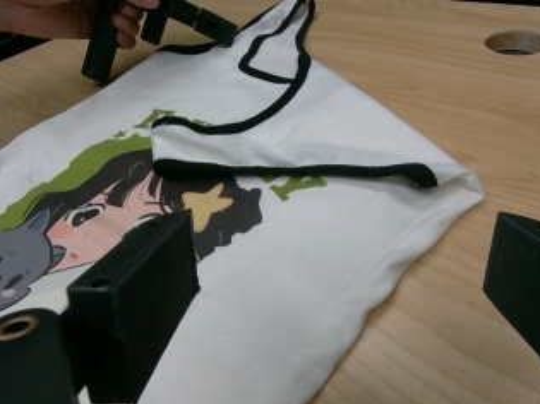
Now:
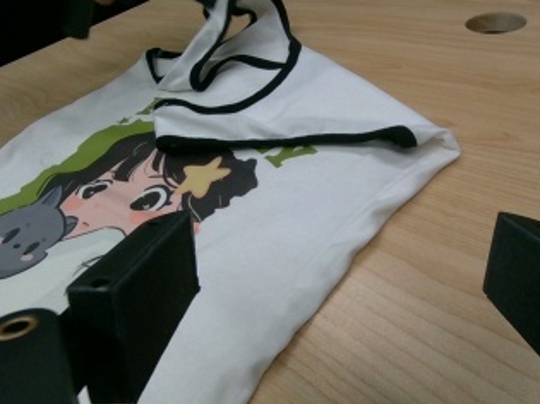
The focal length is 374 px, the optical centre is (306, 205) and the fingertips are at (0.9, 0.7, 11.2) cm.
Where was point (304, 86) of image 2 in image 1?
[313, 107]
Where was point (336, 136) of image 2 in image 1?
[348, 168]
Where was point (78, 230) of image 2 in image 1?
[64, 263]
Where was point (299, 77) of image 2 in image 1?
[308, 96]
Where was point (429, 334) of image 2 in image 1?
out of view
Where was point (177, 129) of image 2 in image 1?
[176, 151]
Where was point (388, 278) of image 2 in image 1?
[405, 344]
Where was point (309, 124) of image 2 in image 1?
[318, 151]
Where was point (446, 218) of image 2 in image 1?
[469, 273]
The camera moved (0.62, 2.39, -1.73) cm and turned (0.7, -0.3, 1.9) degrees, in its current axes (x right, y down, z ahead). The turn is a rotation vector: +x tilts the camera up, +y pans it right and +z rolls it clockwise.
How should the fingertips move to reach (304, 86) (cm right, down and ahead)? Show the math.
In image 1: (313, 107)
Lens distortion: small
Corrected for the turn = (313, 107) rotated by (-0.7, 0.3, -1.9) degrees = (312, 112)
Parallax in y = 112 - 86 = 26 px
Pixels from centre = 112 - 205 = -93 px
Depth = (focal length · move down - pixels from centre · move ahead) / parallax = (374 · 2.39 - (-93) · (-1.73)) / 26 = (893.86 - 160.89) / 26 = 732.97 / 26 = 28.2 cm
Right of the camera = (x - centre x) · depth / focal length = (304 - 306) · 28.2 / 374 = -0.2 cm
Down from the camera = (y - centre y) · depth / focal length = (86 - 205) · 28.2 / 374 = -9.0 cm
Offset = (right, down, depth) - fingertips = (-0.2, -9.0, 28.2) - (0.9, 0.7, 11.2) = (-1.1, -9.7, 17.0) cm
Would closing now pinch that exact spot? no
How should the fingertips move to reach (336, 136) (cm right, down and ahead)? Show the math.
In image 1: (348, 168)
Lens distortion: small
Corrected for the turn = (348, 168) rotated by (-0.7, 0.3, -1.9) degrees = (349, 171)
Parallax in y = 171 - 136 = 35 px
Pixels from centre = 171 - 205 = -34 px
Depth = (focal length · move down - pixels from centre · move ahead) / parallax = (374 · 2.39 - (-34) · (-1.73)) / 35 = (893.86 - 58.82) / 35 = 835.04 / 35 = 23.9 cm
Right of the camera = (x - centre x) · depth / focal length = (336 - 306) · 23.9 / 374 = 1.9 cm
Down from the camera = (y - centre y) · depth / focal length = (136 - 205) · 23.9 / 374 = -4.4 cm
Offset = (right, down, depth) - fingertips = (1.9, -4.4, 23.9) - (0.9, 0.7, 11.2) = (1.0, -5.1, 12.7) cm
Would closing now pinch that exact spot? no
